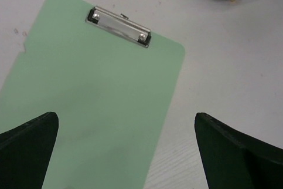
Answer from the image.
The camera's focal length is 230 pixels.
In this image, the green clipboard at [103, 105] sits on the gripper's left.
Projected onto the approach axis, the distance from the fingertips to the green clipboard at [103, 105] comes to 0.10 m.
